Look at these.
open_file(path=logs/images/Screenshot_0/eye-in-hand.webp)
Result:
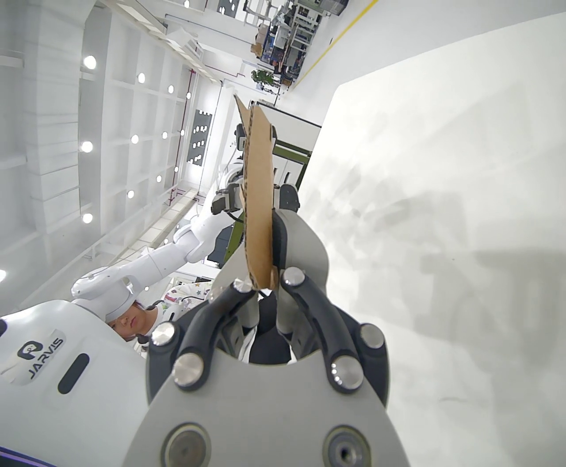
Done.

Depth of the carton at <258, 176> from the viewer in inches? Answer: About 4.1 inches.
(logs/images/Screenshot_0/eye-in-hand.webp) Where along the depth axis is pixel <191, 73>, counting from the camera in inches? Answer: It's about 230.0 inches away.
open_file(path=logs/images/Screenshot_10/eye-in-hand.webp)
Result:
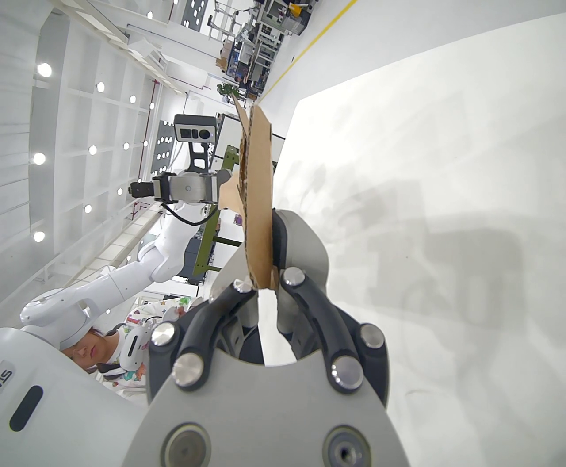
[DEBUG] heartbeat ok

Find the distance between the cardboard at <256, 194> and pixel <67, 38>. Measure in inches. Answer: 220.7 inches or so.
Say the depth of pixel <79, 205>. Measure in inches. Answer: That's 181.7 inches.
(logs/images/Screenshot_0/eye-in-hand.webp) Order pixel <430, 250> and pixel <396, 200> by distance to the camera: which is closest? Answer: Going with pixel <430, 250>.
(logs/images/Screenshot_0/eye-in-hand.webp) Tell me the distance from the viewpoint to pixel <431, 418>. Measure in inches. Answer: Its depth is about 6.0 inches.
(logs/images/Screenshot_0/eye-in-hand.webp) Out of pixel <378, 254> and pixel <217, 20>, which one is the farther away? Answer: Pixel <217, 20> is the farther one.
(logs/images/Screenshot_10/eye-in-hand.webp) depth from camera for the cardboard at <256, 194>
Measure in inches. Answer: About 4.0 inches.
